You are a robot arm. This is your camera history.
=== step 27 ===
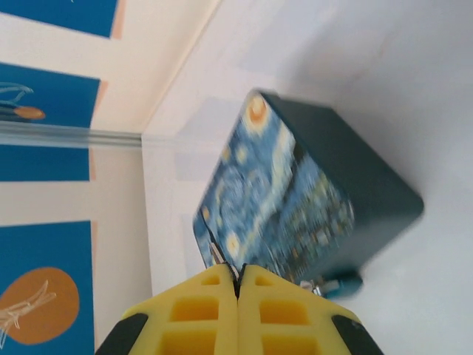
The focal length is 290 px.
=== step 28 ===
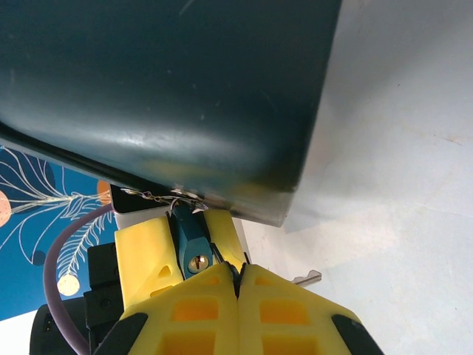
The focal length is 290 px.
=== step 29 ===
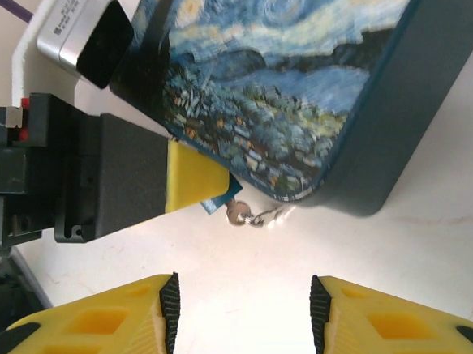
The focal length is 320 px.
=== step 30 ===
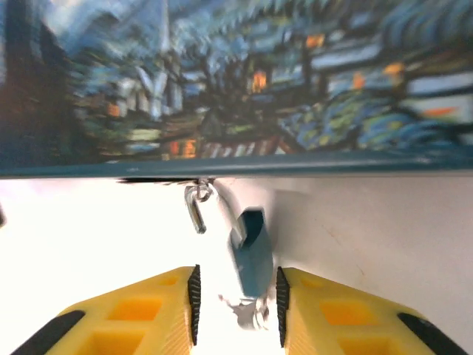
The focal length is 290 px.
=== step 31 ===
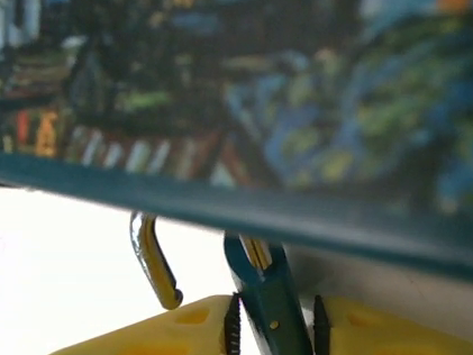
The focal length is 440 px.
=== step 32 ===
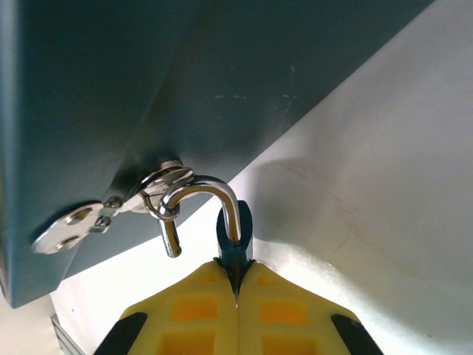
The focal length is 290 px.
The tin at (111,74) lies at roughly four centimetres from the camera.
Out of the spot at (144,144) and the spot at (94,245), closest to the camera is the spot at (144,144).
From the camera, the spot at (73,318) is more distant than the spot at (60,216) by thirty-seven centimetres.
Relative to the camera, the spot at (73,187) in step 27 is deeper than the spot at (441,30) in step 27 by fifty-nine centimetres.
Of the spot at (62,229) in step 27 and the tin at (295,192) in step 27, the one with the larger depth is the spot at (62,229) in step 27.
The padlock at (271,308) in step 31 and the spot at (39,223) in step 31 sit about twelve centimetres from each other.
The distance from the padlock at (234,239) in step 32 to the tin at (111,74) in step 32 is six centimetres.
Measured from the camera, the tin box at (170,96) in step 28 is five centimetres away.
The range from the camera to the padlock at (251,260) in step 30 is ten centimetres.
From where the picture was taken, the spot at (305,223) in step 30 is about twelve centimetres away.
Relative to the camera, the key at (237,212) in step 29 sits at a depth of twenty centimetres.
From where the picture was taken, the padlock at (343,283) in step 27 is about twenty-one centimetres away.
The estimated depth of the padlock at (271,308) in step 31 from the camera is nine centimetres.
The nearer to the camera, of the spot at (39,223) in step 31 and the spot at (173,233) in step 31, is the spot at (173,233) in step 31.
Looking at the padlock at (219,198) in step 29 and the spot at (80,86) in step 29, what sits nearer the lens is the padlock at (219,198) in step 29.
